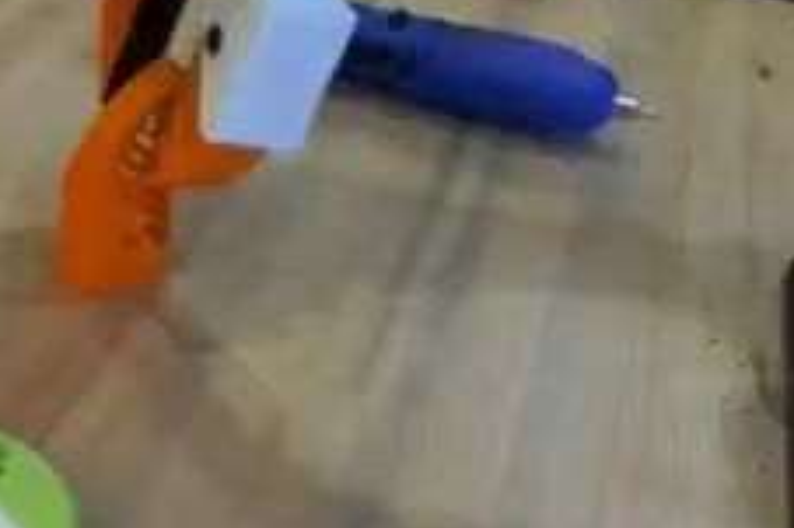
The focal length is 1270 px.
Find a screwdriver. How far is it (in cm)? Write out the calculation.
Location: (484, 75)
Edge pixels: (489, 125), (507, 32)
Size in the image = sqrt((507 - 489)^2 + (125 - 32)^2) = 95 px
Real size ≈ 4.7 cm
Depth = focal length * real size / size in the image = 1270 * 4.7 / 95 = 62.8 cm
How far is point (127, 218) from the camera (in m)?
0.481
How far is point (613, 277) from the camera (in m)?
0.557
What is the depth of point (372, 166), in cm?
61.2
